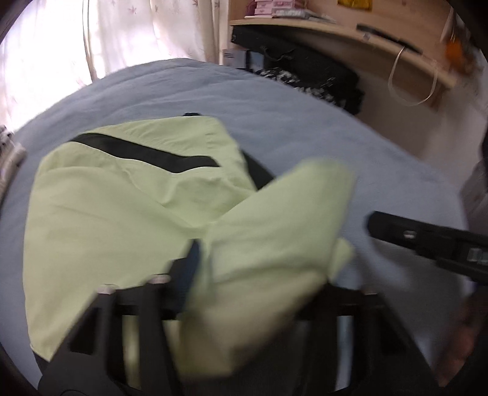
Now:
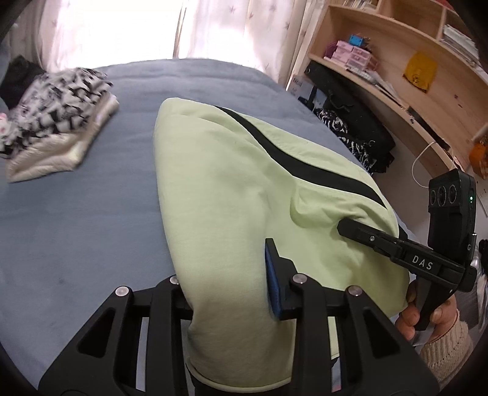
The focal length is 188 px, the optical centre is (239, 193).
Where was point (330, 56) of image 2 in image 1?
[252, 14]
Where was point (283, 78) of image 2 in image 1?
[211, 57]
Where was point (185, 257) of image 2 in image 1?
moved
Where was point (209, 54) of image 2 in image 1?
[126, 63]
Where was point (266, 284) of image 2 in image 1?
moved
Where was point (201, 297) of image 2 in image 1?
moved
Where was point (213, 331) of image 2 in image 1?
moved
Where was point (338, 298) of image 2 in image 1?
on the gripper
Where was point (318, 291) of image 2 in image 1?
on the gripper
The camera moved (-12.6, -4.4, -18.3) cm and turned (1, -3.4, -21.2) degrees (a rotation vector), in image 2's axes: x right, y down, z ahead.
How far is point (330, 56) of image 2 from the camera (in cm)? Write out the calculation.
Match in image 1: (252, 14)
Lens distortion: too large to triangulate
Estimated depth ≈ 107.6 cm
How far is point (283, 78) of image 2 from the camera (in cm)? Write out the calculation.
Match in image 1: (211, 57)
Lens distortion: too large to triangulate
Estimated depth ≈ 138.5 cm
